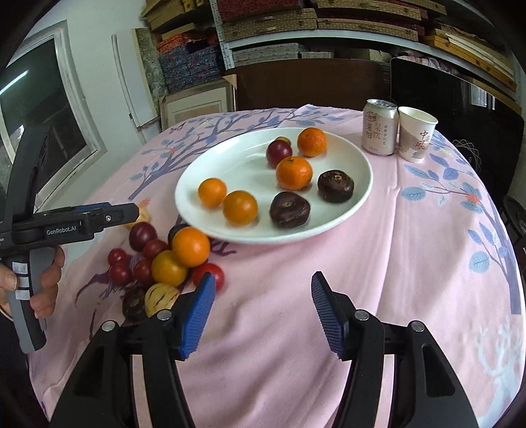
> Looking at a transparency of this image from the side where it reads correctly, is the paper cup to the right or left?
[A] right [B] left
[A] right
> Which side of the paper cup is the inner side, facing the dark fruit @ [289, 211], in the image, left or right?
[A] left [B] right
[A] left
